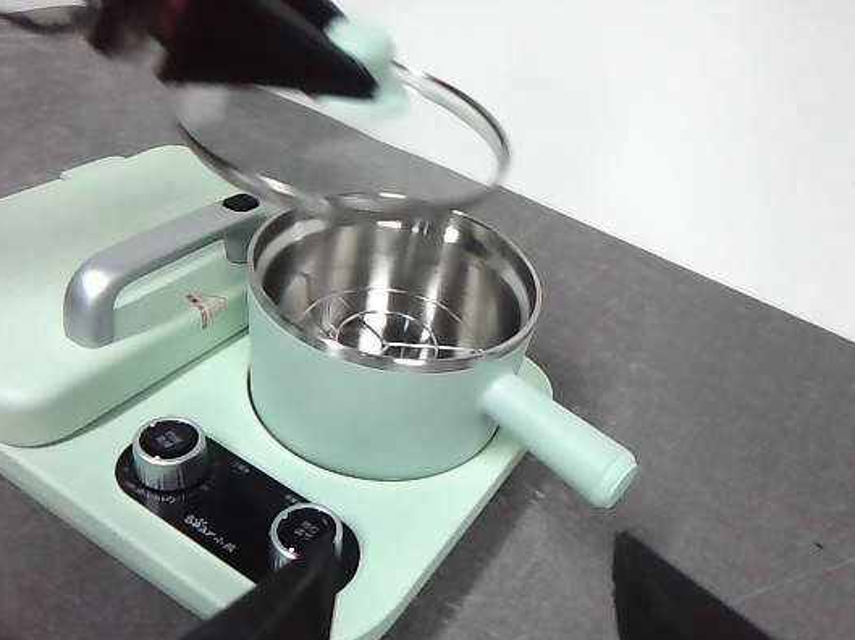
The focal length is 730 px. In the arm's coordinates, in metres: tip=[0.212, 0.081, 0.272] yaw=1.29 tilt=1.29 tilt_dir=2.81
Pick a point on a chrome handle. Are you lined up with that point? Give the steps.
Chrome handle: at (231, 218)
Going straight down, the gripper lands: below the picture
Error right in the picture ≈ -0.123 m
Error up in the picture ≈ 0.311 m
Picture right, in the arm's axes = (cos(yaw), sin(yaw)) = (cos(1.29), sin(1.29)) = (0.277, 0.961)
Picture up, in the arm's axes = (-sin(yaw), cos(yaw)) = (-0.961, 0.277)
Move = error right · picture right + error up · picture up = -0.123 · (0.277, 0.961) + 0.311 · (-0.961, 0.277) = (-0.333, -0.032) m
Target = tip + move = (0.212, 0.081) + (-0.333, -0.032) = (-0.121, 0.049) m
Length of the move = √((-0.333)² + (-0.032)²) = 0.335 m
Lined up (within 0.02 m)? 0.335 ≥ 0.02, so no
